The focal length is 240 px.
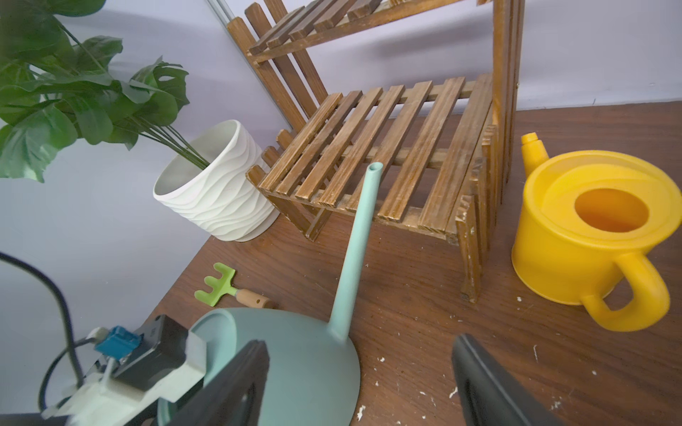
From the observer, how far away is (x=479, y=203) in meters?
0.200

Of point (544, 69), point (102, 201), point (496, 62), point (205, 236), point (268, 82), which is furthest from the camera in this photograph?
point (205, 236)

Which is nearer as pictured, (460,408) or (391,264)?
(460,408)

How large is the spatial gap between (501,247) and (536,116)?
241mm

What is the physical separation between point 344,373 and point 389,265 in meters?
0.149

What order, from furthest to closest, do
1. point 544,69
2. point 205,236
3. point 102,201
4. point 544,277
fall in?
point 205,236 → point 102,201 → point 544,69 → point 544,277

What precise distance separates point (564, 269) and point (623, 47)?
1.119 ft

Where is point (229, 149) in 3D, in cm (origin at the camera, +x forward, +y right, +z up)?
(43.7, -22.6, 11.2)

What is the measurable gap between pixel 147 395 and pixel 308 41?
319 millimetres

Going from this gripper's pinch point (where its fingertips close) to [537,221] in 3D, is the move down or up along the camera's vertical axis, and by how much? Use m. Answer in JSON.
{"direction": "up", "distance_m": 0.045}

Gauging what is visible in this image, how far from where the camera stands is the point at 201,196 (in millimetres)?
431

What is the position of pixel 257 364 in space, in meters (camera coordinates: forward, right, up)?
(0.087, -0.035, -0.051)

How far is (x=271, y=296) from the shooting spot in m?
0.422

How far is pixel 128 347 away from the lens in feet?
0.532

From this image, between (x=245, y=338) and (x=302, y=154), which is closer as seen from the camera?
(x=245, y=338)

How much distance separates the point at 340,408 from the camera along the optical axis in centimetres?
24.8

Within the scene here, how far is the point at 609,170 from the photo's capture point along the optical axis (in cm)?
19.1

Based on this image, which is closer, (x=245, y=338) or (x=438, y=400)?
(x=245, y=338)

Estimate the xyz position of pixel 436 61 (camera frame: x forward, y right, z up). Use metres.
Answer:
(0.450, 0.157, 0.270)

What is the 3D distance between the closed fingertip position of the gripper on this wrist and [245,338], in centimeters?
13.0

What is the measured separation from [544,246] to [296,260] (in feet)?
1.200

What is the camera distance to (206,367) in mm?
181

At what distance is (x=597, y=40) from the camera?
33.3 cm

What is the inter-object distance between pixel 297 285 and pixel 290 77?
0.316m

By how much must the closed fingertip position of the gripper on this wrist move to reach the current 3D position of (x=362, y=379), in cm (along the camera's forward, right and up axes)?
(19.5, 1.1, -13.6)

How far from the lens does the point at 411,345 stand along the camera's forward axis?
11.36 inches

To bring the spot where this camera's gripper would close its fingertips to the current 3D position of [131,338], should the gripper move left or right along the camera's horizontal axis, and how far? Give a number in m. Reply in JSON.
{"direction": "left", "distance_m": 0.154}
